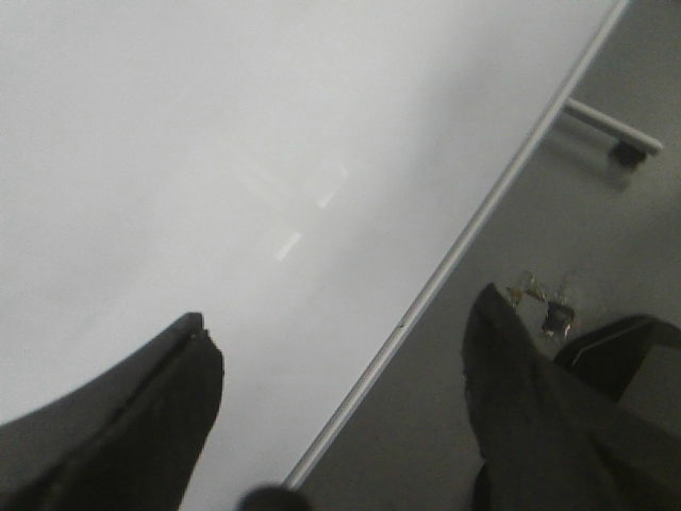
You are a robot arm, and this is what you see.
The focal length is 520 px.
**Question:** Camera distance of point (349, 492)? Use a full sentence.
**Answer:** The distance from the camera to point (349, 492) is 1041 mm.

**Question:** Report the depth value at the pale bar at (602, 126). Use a full sentence.
**Answer:** Looking through the camera, the pale bar at (602, 126) is about 1157 mm away.

**Question:** ok so point (255, 417) and point (195, 212), which one is further away from the camera in this shot
Use a full sentence.
**Answer:** When point (255, 417) and point (195, 212) are compared by camera distance, the farther is point (255, 417).

**Question:** Judge whether point (216, 79) lies more than 400 mm away from the camera.
**Answer:** no

**Question:** Please tell me whether point (106, 341) or point (637, 229) is farther from the camera. Use a full sentence.
**Answer:** Looking at point (106, 341) and point (637, 229), the one further back is point (637, 229).

